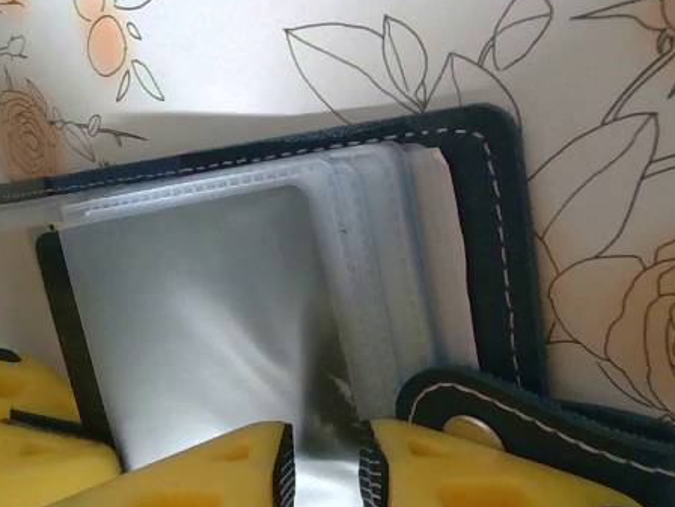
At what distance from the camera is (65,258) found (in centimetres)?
10.9

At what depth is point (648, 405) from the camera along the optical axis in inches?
3.00

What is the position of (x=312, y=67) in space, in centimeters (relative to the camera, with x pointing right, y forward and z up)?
(-0.4, 8.9, 2.9)

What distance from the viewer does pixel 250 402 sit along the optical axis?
102 millimetres

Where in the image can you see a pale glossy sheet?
[201, 313]

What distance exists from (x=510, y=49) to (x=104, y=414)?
0.097m

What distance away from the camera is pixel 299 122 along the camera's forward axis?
93 mm

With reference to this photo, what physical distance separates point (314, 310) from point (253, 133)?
0.105ft

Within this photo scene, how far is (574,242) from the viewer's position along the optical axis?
7.5 cm

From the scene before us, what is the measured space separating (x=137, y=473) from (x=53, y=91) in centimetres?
9.1

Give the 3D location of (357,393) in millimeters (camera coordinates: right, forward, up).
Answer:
(3, 91, -21)

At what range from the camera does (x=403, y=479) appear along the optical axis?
0.072 meters

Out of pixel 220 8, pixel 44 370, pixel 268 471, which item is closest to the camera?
pixel 268 471

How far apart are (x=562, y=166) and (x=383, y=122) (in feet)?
0.082

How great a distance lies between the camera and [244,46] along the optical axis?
0.094 meters

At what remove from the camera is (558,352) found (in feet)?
0.264

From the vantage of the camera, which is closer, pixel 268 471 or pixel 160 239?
pixel 268 471

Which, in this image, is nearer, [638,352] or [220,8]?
[638,352]
